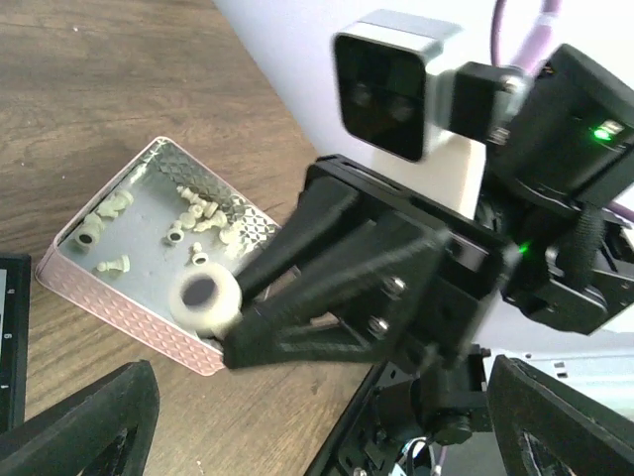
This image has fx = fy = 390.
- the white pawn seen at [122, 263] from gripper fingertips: 0.293 m
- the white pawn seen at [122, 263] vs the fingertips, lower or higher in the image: higher
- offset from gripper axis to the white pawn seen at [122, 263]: left: 0.172 m, then down: 0.085 m
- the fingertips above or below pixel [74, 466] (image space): above
